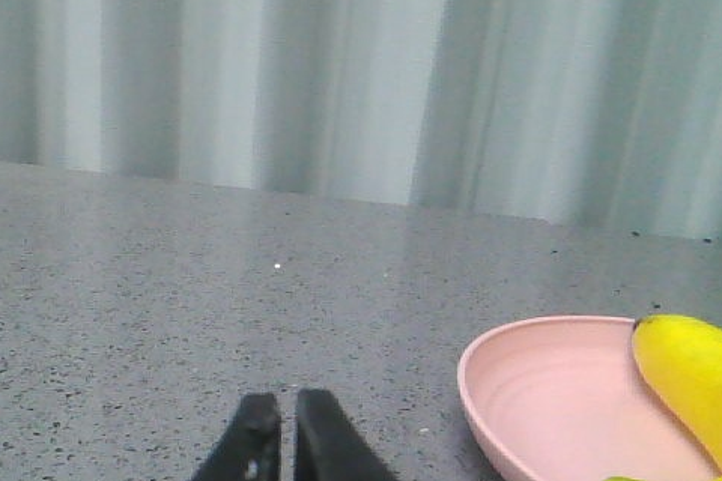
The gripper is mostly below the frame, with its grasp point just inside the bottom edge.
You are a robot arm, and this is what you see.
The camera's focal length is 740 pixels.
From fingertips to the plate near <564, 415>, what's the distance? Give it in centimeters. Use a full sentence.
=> Measured at the fingertips, my distance to the plate is 24.8 cm.
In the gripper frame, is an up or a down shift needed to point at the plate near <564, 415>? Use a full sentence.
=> In the gripper's own frame, the vertical direction toward the plate near <564, 415> is down.
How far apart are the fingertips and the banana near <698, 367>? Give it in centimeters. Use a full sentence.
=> The distance from the fingertips to the banana near <698, 367> is 26.1 cm.
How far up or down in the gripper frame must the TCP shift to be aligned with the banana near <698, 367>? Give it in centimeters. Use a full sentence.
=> For the arm to point straight at the banana near <698, 367>, its up/down shift in gripper coordinates is 7.6 cm down.
